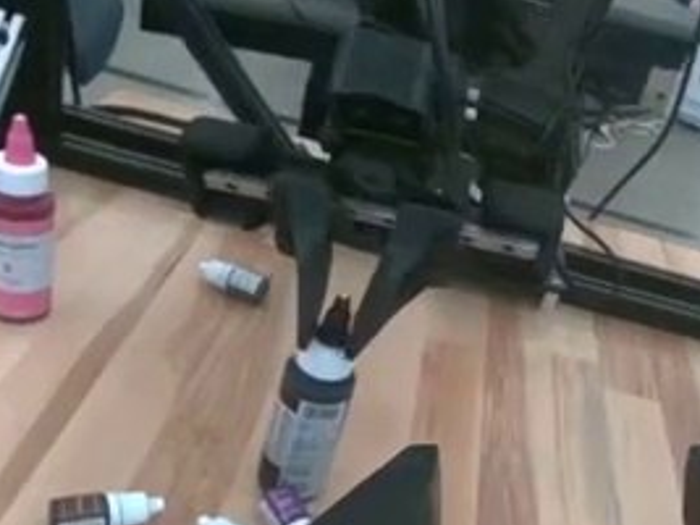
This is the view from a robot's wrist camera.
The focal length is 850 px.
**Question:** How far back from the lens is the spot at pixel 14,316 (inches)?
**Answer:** Around 20.5 inches.

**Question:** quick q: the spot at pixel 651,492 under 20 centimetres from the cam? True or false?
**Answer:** false

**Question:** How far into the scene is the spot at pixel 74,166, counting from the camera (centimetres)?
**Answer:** 69.4 centimetres, roughly.

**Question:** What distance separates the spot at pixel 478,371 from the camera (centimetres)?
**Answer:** I'd estimate 57.4 centimetres.

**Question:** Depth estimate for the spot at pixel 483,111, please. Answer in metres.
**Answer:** It's roughly 0.599 metres from the lens.

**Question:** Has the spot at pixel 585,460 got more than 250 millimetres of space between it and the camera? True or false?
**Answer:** true

